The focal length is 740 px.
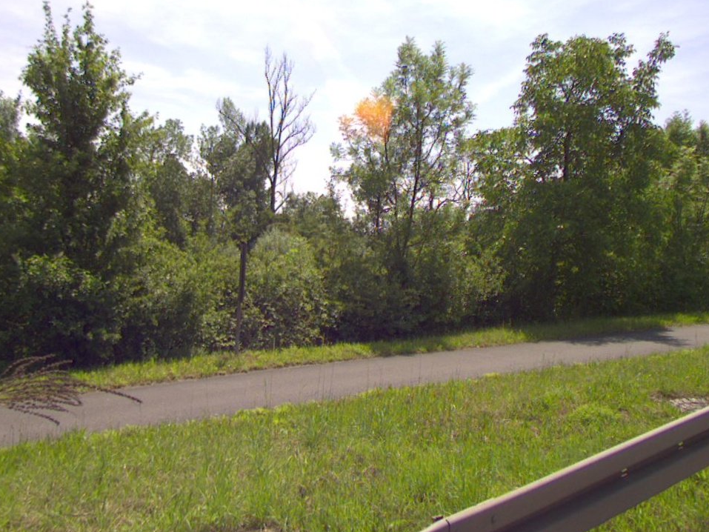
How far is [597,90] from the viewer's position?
19031 millimetres

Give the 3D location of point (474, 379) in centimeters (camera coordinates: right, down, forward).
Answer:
(145, 135, 936)

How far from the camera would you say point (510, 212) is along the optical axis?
18.8 metres

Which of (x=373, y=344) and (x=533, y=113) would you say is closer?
(x=373, y=344)

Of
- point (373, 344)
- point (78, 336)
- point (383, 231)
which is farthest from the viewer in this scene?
point (383, 231)

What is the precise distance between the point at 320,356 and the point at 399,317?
3634mm

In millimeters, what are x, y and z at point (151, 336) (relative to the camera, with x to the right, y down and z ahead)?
(-3399, 1145, 12009)

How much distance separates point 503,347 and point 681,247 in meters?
10.0

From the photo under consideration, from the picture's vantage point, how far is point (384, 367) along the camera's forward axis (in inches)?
448

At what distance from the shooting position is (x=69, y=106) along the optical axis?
12011 mm

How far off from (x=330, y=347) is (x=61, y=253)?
4.81m

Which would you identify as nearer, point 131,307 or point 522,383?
point 522,383

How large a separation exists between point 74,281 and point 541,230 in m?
10.7

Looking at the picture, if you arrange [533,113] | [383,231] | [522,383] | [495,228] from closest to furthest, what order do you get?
[522,383], [383,231], [495,228], [533,113]

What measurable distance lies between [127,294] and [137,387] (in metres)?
2.40

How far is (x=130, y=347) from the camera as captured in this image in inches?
455

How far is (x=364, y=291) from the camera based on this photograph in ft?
49.0

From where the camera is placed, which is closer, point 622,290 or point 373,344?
point 373,344

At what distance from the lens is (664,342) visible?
15.0 m

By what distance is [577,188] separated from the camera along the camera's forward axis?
56.0 ft

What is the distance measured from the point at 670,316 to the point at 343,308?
9.25m

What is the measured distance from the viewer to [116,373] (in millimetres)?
9872

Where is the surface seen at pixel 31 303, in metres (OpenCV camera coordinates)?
(-4.77, 0.54, 10.38)
